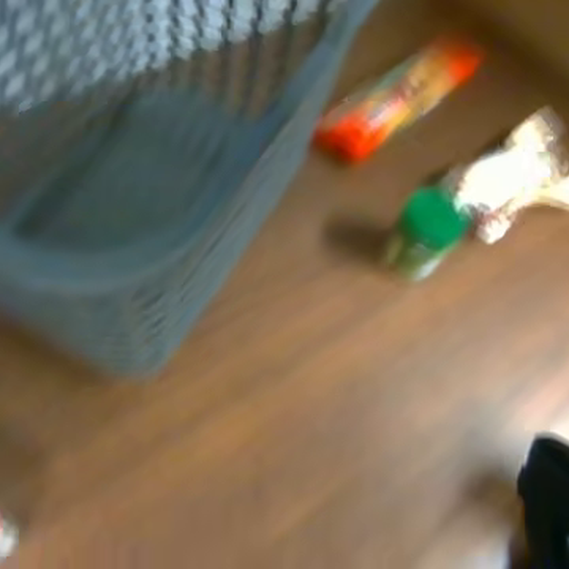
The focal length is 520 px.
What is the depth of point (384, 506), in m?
0.462
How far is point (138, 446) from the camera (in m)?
0.461
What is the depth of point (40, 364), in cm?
48.6
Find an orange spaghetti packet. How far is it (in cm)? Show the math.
Position in the image: (389, 103)
Opposite edges: (383, 78), (414, 120)
Size in pixels = √((414 - 383)² + (120 - 78)²) = 52 px
Real size ≈ 7.3 cm
Distance from the camera = focal length × real size / size in pixels = 520 × 7.3 / 52 = 73.0 cm
